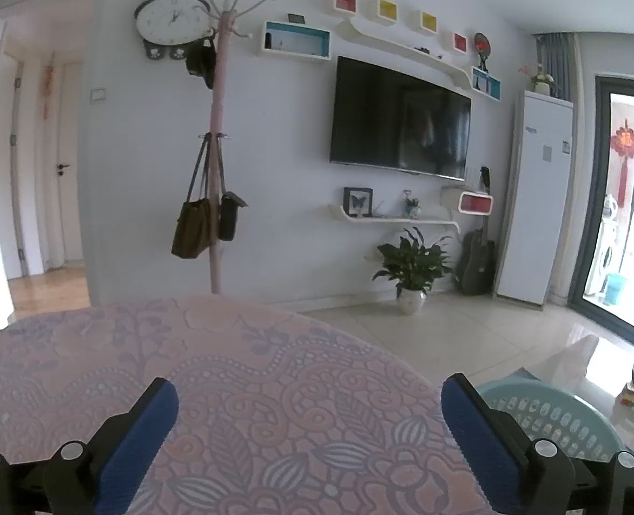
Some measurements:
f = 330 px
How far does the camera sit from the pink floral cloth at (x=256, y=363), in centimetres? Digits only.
29.4
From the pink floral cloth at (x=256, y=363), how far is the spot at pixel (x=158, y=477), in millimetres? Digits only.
145
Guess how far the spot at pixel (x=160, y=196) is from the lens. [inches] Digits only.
59.9
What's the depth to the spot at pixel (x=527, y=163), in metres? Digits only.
2.106
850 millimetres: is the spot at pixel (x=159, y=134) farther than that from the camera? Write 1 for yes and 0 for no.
1
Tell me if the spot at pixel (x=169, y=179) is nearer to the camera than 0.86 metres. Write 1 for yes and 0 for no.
0
